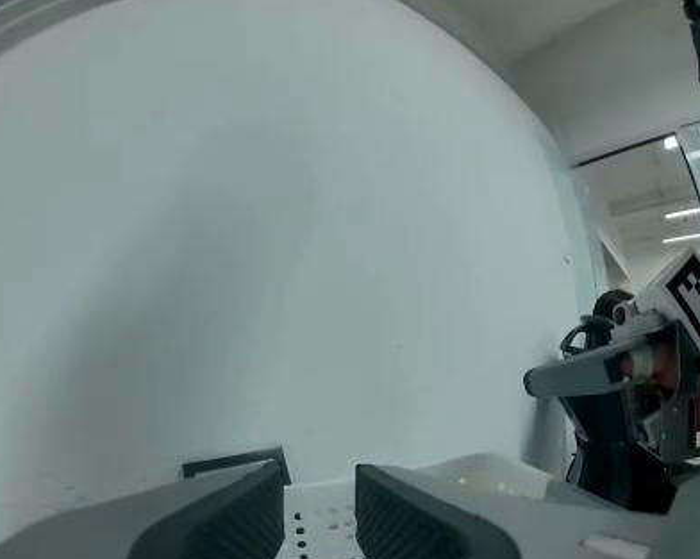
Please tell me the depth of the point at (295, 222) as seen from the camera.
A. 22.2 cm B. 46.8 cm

B

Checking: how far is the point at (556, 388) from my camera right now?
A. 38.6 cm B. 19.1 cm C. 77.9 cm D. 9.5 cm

B

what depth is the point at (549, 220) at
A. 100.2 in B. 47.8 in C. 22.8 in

B

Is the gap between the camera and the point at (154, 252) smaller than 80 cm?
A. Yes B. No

A

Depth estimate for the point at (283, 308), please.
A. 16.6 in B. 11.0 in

A

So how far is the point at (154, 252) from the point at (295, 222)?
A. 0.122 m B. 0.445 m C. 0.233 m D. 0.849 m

C

